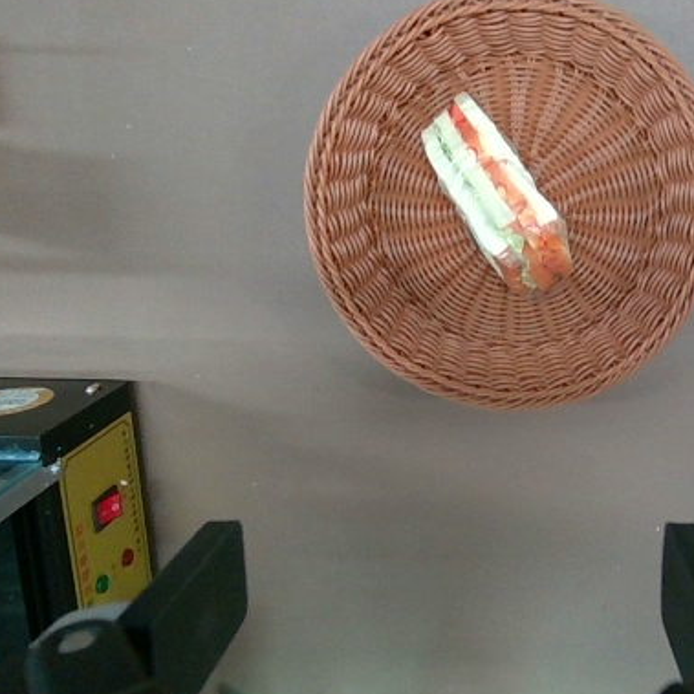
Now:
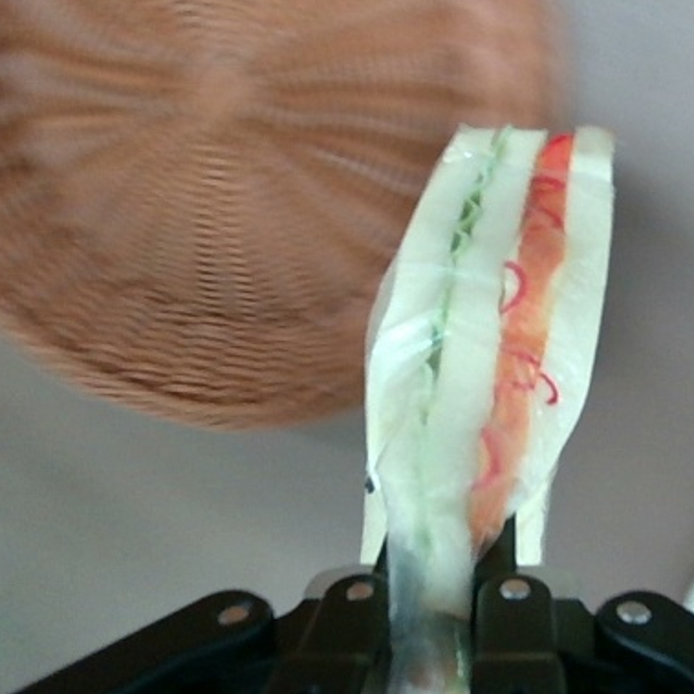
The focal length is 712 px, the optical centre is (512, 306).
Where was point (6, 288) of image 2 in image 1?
[437, 368]
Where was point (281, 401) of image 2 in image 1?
[626, 359]
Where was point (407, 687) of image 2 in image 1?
moved
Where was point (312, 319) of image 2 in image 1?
[610, 314]
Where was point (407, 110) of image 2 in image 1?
[625, 171]
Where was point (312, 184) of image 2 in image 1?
[582, 236]
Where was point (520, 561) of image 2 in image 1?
on the gripper
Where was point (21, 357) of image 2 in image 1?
[419, 433]
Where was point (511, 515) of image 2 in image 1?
moved
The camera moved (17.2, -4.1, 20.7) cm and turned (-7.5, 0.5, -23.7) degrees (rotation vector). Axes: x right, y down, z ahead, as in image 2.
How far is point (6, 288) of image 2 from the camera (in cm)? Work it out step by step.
Same point in image 1: (437, 368)
Lens distortion: small
With the camera's turn undone = (437, 368) rotated by (7.5, -0.5, 23.7) degrees = (431, 241)
Disparity in x = 431 − 6 = 425 px
Pixels from centre = 431 − 512 = -81 px
Depth = (focal length × move right − pixels from centre × move ahead) ÷ disparity = (712 × 17.2 − (-81) × 20.7) ÷ 425 = (12246.4 − (-1676.7)) ÷ 425 = 13923.1 ÷ 425 = 32.8 cm
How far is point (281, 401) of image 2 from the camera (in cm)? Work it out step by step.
Same point in image 1: (626, 359)
Lens distortion: small
With the camera's turn undone = (626, 359) rotated by (7.5, -0.5, 23.7) degrees = (607, 308)
Disparity in x = 607 − 281 = 326 px
Pixels from centre = 607 − 512 = 95 px
Depth = (focal length × move right − pixels from centre × move ahead) ÷ disparity = (712 × 17.2 − 95 × 20.7) ÷ 326 = (12246.4 − 1966.5) ÷ 326 = 10279.9 ÷ 326 = 31.5 cm
